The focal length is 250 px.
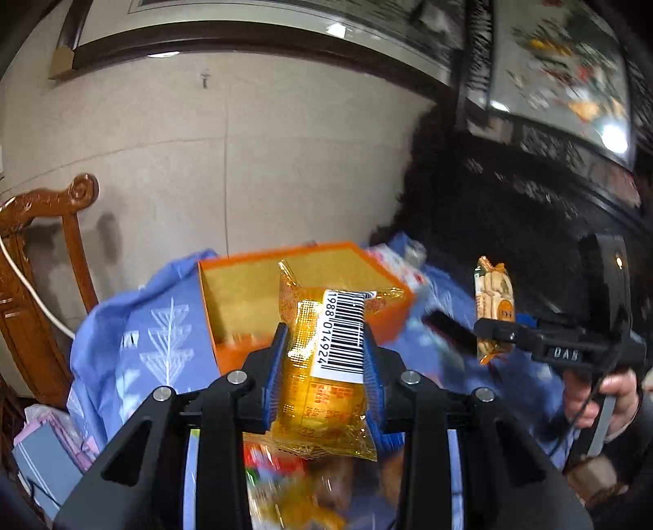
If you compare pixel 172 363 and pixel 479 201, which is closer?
pixel 172 363

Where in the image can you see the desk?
(135, 347)

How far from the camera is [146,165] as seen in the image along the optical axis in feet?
1.28

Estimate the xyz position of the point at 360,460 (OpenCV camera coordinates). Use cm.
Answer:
(4.6, 23.7, 24.2)

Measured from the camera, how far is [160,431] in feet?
0.15

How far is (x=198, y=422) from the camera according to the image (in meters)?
0.06

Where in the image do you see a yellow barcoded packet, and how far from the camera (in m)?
[326, 374], 0.097 m

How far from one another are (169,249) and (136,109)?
0.33 metres

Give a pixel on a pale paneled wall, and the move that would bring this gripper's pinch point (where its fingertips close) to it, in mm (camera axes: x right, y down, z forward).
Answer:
[244, 162], offset (-170, -264, 362)

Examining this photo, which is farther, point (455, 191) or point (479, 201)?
point (455, 191)

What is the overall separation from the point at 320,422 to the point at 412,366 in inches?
14.99

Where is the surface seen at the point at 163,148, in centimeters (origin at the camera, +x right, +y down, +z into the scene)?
(-32.2, -24.3, 39.1)

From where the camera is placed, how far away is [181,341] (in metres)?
0.40

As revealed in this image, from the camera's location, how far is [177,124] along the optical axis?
37.9 cm

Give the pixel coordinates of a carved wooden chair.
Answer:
(11, 277)

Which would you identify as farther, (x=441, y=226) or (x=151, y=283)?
(x=441, y=226)

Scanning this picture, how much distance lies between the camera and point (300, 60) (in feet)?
1.34

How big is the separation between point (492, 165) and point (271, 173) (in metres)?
0.56

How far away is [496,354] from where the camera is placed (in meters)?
0.18

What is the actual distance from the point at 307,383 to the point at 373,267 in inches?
16.89

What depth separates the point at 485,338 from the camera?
18.3cm
